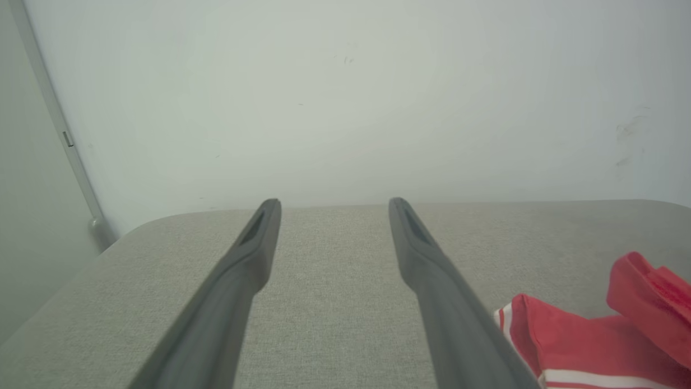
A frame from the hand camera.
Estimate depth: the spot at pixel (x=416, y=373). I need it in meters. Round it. 0.23 meters
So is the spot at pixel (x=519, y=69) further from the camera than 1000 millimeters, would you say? Nope
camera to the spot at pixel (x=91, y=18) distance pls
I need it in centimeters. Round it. 51 centimeters
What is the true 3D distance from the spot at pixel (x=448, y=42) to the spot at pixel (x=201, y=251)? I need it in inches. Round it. 24 inches
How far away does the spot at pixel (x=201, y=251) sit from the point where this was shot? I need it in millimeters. 385 millimeters
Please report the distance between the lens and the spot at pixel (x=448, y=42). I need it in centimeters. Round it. 56 centimeters
